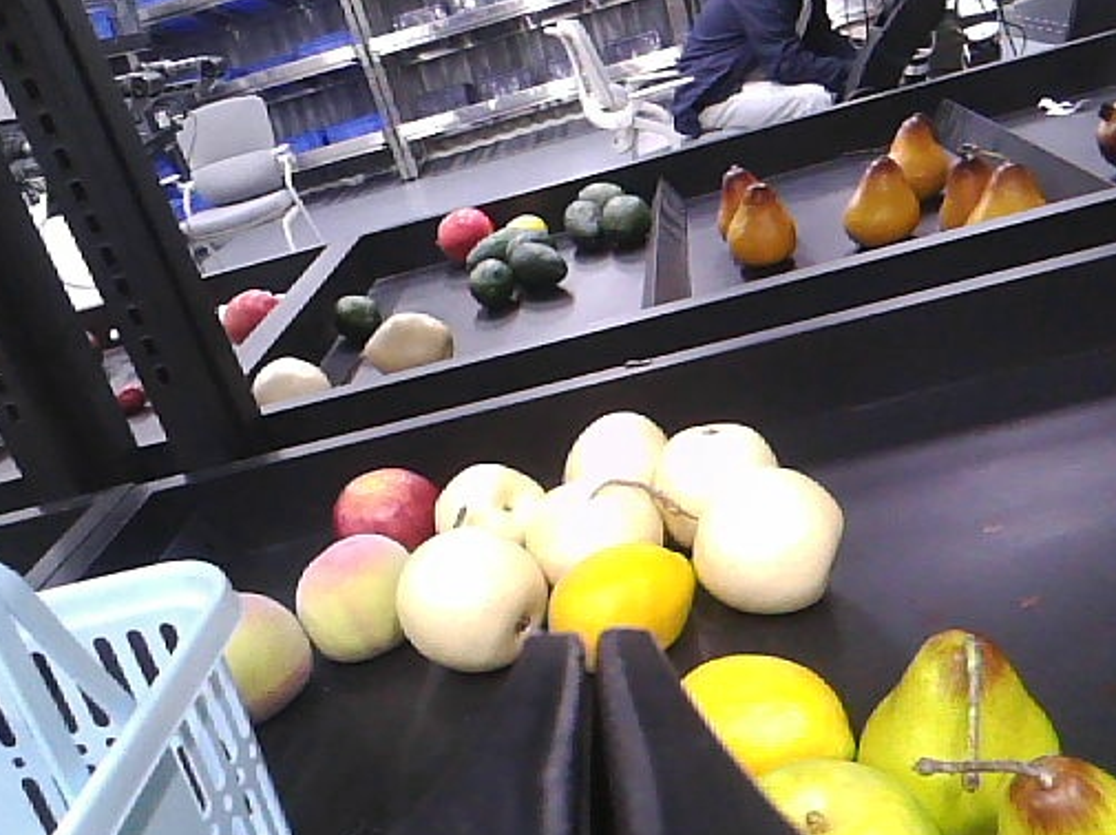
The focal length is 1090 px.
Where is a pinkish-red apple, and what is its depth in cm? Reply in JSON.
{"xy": [348, 588], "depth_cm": 66.3}
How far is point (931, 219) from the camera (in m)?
1.169
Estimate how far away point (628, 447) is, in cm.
71.2
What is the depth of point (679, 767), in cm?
8.7
